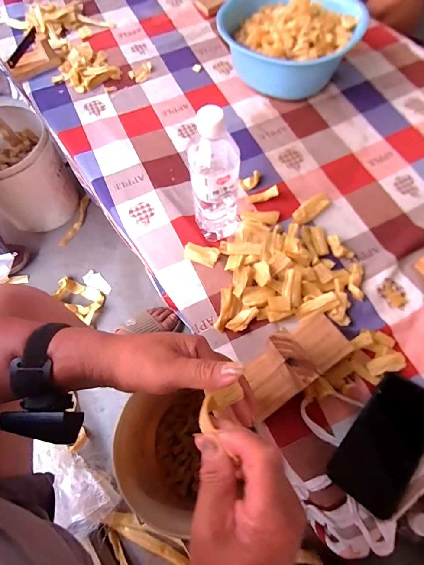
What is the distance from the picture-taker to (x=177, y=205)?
587mm

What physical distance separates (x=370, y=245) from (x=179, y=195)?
1.092 ft

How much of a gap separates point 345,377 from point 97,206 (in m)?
0.897

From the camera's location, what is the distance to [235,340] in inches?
18.65

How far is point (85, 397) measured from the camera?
2.567 feet

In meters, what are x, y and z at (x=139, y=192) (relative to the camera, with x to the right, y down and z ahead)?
(-0.130, -0.159, 0.603)

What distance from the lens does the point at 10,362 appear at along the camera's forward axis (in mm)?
297

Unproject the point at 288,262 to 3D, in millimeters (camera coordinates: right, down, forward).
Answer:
(116, -29, 503)

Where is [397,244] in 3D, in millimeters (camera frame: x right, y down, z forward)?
(300, -60, 535)

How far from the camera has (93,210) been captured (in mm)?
1054

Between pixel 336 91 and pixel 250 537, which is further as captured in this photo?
pixel 336 91

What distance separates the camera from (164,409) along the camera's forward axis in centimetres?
74.4

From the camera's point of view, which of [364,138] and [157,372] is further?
[364,138]

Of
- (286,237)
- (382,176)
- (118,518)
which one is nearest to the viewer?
(286,237)

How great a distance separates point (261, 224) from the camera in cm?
55.8

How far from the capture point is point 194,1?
2.754 ft

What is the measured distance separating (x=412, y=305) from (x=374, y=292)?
0.055 metres

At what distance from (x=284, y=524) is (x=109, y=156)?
25.91 inches

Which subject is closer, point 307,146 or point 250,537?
point 250,537

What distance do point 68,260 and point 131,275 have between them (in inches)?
8.37

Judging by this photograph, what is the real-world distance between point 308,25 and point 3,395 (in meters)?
0.745

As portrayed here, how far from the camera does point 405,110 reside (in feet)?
2.171

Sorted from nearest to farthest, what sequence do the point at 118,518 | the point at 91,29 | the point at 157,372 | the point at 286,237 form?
the point at 157,372 < the point at 286,237 < the point at 118,518 < the point at 91,29
